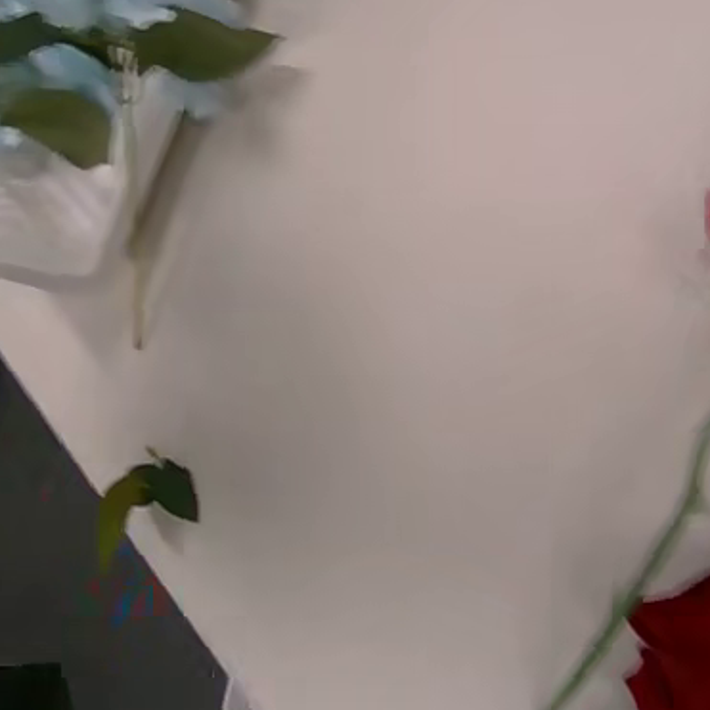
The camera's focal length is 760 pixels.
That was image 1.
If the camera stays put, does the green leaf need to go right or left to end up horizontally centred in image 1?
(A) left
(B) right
B

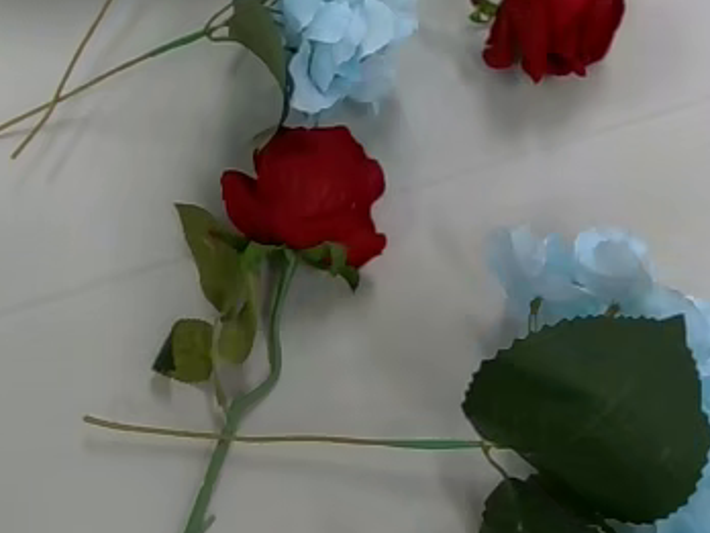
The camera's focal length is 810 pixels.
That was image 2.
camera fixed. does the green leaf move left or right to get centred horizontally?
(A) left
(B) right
A

